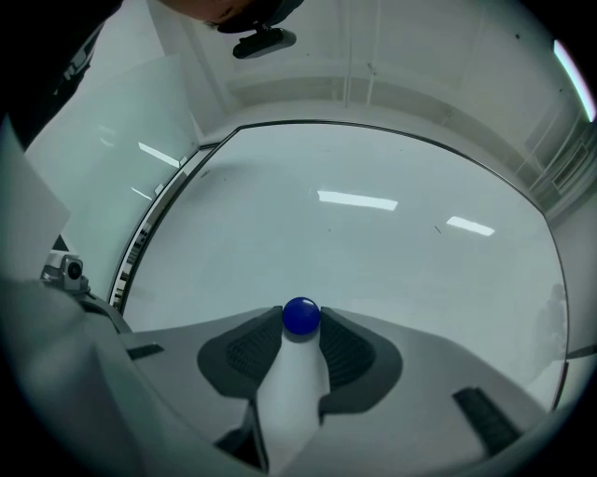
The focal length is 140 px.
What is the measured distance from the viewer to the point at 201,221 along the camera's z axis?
0.585 ft

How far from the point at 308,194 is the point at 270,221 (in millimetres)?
60

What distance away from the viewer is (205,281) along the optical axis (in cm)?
13.6

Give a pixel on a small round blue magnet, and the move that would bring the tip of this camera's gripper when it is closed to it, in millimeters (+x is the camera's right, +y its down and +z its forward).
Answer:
(301, 317), offset (8, 8, -8)

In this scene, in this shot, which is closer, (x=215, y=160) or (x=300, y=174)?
(x=300, y=174)

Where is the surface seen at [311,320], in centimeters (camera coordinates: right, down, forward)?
(0.8, 6.4, 9.8)

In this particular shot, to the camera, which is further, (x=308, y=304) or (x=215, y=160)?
(x=215, y=160)

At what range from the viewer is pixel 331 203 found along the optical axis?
0.16 meters

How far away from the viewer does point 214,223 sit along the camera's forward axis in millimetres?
173

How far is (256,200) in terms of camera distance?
18.0 centimetres

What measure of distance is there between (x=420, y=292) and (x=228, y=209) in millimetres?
246

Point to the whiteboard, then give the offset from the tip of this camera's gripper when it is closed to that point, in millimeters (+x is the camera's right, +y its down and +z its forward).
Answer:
[393,233], offset (108, -58, 31)

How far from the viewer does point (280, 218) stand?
16.2 centimetres

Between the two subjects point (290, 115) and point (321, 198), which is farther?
point (290, 115)

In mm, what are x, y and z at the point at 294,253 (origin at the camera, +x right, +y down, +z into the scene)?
(-6, 16, 140)

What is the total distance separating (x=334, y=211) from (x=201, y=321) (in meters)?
0.19

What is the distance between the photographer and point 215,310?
0.12 meters

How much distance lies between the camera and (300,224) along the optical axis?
155 millimetres

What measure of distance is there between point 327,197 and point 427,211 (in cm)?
13.4
